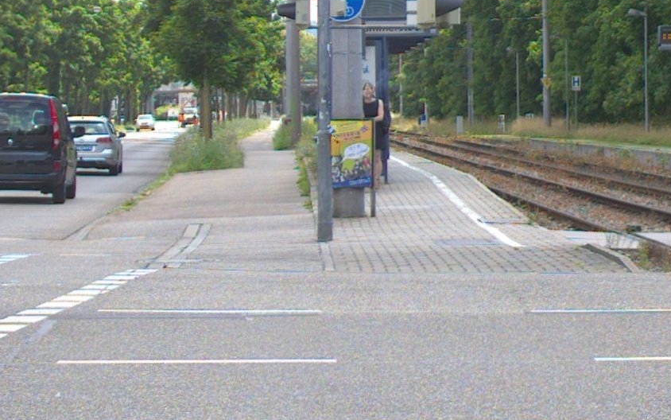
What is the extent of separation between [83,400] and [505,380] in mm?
2267

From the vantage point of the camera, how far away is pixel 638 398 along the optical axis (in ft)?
43.1

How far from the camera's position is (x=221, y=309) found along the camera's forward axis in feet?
62.1

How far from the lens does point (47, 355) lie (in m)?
15.5

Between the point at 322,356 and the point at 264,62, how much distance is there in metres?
57.3

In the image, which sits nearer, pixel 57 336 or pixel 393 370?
pixel 393 370

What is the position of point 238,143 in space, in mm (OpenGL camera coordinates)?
(-2426, 1647, -68462)

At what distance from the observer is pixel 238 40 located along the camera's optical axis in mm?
70665

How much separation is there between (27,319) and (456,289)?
4.45 metres

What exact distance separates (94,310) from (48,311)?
1.03ft

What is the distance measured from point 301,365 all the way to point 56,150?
30133 millimetres

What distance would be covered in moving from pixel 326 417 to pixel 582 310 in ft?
22.0

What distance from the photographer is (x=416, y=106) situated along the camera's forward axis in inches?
1658

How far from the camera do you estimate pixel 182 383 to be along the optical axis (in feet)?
46.2

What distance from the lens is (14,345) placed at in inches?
637

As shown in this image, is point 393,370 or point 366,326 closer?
point 393,370

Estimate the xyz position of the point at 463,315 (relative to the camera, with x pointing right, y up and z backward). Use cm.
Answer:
(87, -71, -1849)

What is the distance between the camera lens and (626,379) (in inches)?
554

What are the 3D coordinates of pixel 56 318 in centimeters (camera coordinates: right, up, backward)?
(-183, -71, -1798)

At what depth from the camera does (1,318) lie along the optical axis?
1802cm
